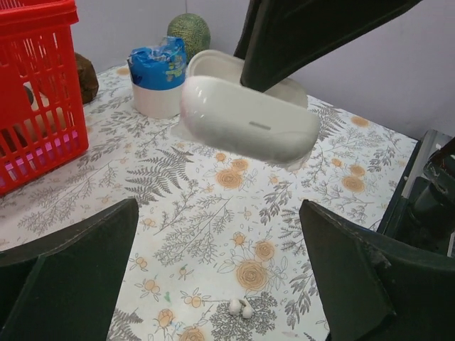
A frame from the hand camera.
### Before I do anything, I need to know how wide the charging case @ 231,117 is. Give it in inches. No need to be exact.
1 inch

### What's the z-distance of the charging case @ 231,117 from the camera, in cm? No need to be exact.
11 centimetres

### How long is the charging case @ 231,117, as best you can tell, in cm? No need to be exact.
6 centimetres

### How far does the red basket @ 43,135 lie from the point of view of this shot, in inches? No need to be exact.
16 inches

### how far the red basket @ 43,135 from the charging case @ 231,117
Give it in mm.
411 millimetres

